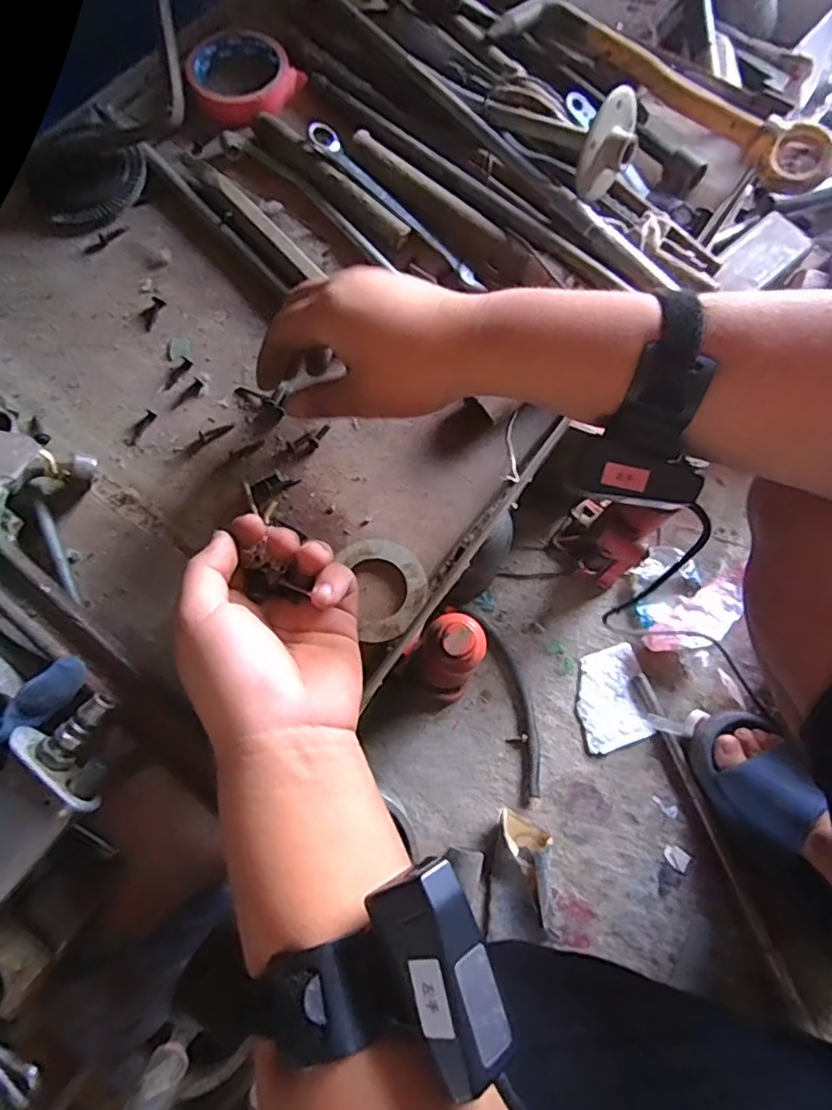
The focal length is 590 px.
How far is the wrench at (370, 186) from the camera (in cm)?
48.0
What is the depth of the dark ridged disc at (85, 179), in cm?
48.3
